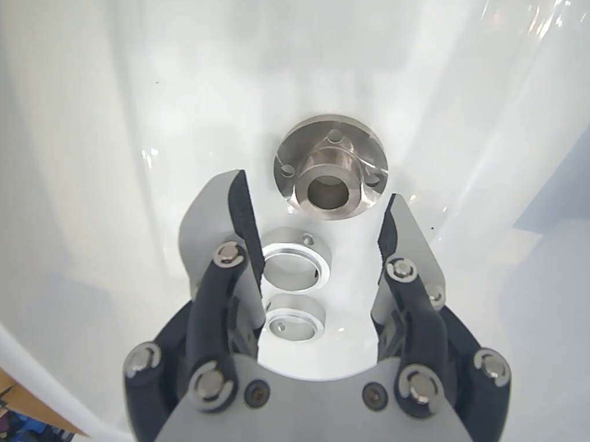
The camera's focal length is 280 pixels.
[INFO] the steel flanged hub - width: 2.0 inches
[INFO] the steel flanged hub depth value: 4.7 inches
